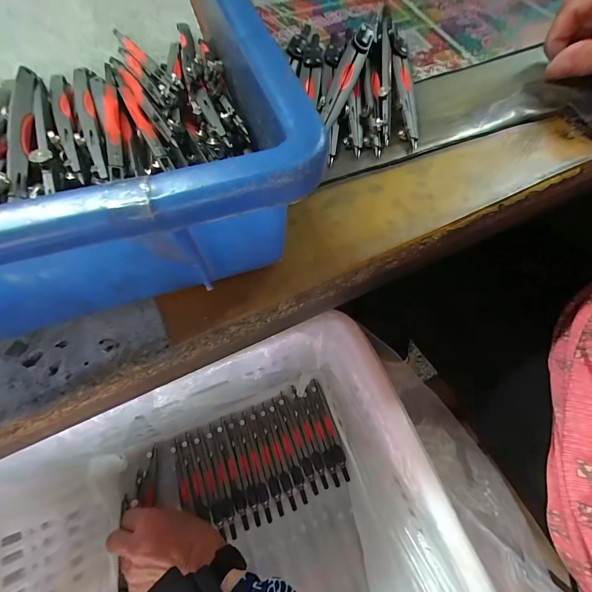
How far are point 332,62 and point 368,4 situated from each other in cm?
11.9

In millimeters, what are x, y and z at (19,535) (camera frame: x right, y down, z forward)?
(-233, 201, 255)

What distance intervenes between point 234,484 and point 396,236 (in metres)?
0.380

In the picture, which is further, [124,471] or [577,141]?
[124,471]

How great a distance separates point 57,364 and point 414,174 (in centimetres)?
21.7

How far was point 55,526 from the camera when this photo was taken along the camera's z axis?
29.0 cm

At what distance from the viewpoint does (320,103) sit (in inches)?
7.51

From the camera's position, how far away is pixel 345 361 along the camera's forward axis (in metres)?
0.259

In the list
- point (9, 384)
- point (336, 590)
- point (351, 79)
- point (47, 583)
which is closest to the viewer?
point (9, 384)

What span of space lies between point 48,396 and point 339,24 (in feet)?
1.093

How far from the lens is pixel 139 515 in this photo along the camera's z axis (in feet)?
1.072

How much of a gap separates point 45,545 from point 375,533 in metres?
0.346

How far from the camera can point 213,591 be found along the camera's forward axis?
258 millimetres

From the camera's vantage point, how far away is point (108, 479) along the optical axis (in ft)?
1.216

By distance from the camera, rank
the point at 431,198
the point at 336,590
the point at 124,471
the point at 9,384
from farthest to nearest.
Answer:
the point at 124,471, the point at 336,590, the point at 431,198, the point at 9,384

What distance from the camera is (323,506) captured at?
38.6 centimetres

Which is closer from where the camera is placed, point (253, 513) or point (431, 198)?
point (431, 198)

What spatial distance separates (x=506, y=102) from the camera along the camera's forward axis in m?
0.213

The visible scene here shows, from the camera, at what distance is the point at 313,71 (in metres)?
0.215

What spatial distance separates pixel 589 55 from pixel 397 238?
0.201 m

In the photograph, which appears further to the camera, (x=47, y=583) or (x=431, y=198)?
(x=47, y=583)

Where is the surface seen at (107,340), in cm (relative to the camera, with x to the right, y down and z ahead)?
(-9.0, 2.1, 14.5)

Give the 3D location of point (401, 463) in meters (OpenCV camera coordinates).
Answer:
(0.079, 0.126, 0.227)
